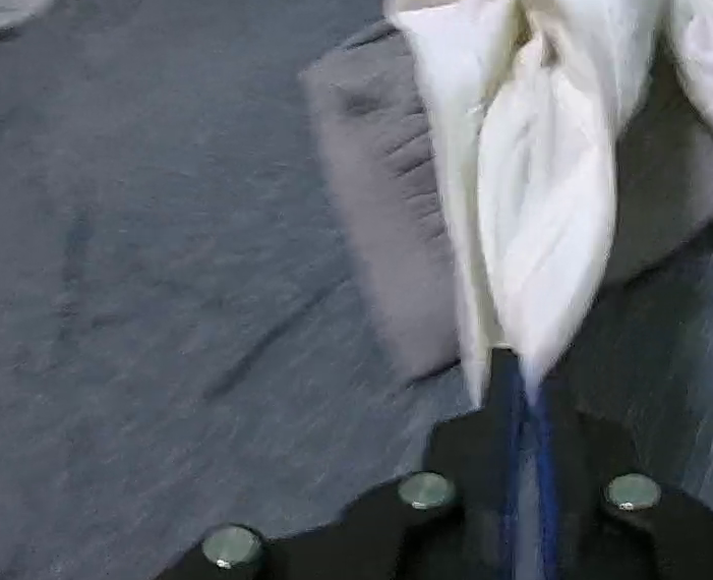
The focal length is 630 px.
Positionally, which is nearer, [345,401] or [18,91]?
[345,401]

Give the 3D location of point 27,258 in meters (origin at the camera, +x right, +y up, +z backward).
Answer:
(-0.279, 0.016, -0.471)

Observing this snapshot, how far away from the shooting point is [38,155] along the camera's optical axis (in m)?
0.583

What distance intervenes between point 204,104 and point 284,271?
0.240 meters

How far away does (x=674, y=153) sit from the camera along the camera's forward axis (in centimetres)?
27.8

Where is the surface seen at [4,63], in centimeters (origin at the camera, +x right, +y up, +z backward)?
(-58.2, 31.7, -83.1)

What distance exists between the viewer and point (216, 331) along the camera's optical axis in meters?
0.362

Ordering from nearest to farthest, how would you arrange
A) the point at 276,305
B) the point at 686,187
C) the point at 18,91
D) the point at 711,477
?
the point at 711,477, the point at 686,187, the point at 276,305, the point at 18,91

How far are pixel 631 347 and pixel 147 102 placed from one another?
496 millimetres

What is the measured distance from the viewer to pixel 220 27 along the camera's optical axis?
636mm

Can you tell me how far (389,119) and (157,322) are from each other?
202 millimetres

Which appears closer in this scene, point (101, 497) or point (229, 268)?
point (101, 497)

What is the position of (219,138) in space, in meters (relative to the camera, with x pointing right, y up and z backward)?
(-0.115, 0.117, -0.490)

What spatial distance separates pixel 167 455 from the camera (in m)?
0.319

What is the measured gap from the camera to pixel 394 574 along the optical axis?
7.3cm

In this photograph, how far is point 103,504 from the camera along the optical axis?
1.024 feet

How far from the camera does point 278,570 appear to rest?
77 mm

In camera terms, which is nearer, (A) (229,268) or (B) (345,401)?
(B) (345,401)

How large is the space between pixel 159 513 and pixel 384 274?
179mm

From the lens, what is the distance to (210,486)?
11.85 inches

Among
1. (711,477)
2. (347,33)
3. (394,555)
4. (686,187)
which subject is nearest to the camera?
(394,555)

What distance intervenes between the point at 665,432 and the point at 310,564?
219mm

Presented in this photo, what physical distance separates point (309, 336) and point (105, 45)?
59.3 centimetres
